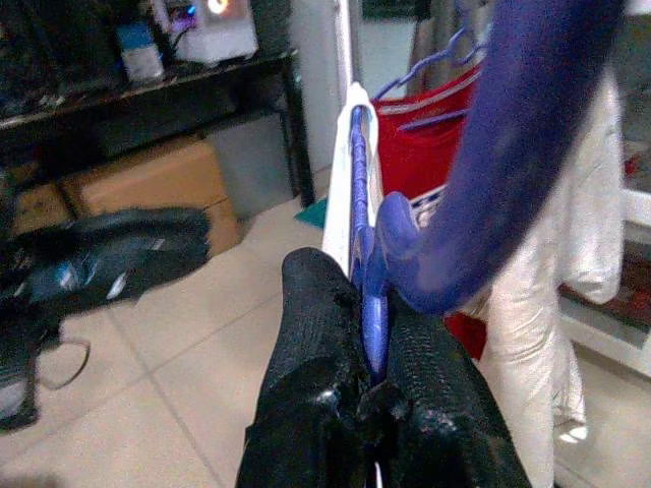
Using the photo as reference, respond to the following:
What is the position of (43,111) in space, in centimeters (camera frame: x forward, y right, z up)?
(108.6, -74.8, 34.3)

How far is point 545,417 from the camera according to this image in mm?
537

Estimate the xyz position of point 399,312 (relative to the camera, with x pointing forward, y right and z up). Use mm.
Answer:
(70, 13, -12)

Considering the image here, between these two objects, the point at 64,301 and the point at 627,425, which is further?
the point at 627,425

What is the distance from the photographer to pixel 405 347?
0.07 m

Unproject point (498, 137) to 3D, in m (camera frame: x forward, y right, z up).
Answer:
(0.053, 0.022, 0.013)

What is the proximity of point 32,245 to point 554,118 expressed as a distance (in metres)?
0.18

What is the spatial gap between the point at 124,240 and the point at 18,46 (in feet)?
4.14

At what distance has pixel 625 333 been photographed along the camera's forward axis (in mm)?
915

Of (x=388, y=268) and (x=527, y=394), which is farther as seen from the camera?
(x=527, y=394)

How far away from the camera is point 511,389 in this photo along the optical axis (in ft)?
1.73

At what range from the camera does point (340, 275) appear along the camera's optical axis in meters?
0.08

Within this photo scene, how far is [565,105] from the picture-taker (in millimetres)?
51

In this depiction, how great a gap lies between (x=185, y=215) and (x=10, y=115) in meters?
1.20

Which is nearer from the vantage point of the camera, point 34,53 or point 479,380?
point 479,380

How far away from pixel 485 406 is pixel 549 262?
0.49 m

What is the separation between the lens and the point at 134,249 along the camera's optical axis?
0.17 m

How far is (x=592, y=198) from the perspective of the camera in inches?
19.46

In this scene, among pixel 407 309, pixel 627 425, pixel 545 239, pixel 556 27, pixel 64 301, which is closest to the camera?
pixel 556 27

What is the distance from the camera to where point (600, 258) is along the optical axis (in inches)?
20.46

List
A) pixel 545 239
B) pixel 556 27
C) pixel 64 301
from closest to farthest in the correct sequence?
pixel 556 27 → pixel 64 301 → pixel 545 239

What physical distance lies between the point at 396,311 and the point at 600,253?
0.56m
